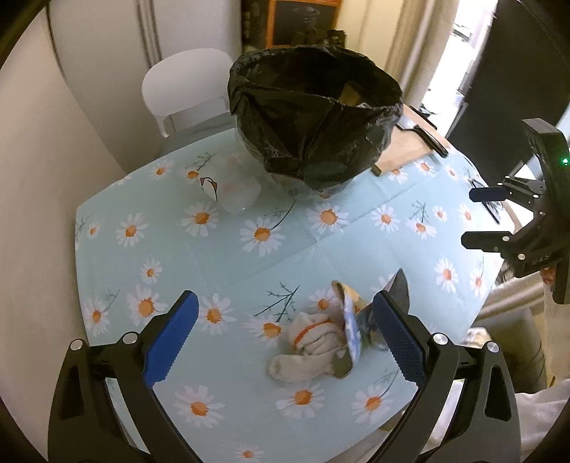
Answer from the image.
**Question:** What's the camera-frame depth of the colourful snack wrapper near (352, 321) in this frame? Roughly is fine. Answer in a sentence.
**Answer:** Relative to the camera, the colourful snack wrapper near (352, 321) sits at a depth of 8 in.

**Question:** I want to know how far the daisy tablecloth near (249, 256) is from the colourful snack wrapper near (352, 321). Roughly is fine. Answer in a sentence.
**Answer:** The distance separating the daisy tablecloth near (249, 256) and the colourful snack wrapper near (352, 321) is roughly 6 in.

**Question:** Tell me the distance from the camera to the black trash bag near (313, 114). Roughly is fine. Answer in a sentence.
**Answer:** The camera sees the black trash bag near (313, 114) at a depth of 7 in.

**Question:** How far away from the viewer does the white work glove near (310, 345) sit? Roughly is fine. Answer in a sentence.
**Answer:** The white work glove near (310, 345) is at a depth of 8 in.

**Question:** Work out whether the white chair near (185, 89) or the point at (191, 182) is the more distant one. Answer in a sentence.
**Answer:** Between the white chair near (185, 89) and the point at (191, 182), the more distant from the lens is the white chair near (185, 89).

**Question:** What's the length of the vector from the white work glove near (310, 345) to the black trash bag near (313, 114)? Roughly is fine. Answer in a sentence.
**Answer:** Between the white work glove near (310, 345) and the black trash bag near (313, 114), the distance is 9 in.

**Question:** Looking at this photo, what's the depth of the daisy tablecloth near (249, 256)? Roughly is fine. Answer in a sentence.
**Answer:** The camera depth at the daisy tablecloth near (249, 256) is 12 in.

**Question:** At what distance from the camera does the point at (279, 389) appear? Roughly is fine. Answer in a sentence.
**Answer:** The camera depth at the point at (279, 389) is 9 in.

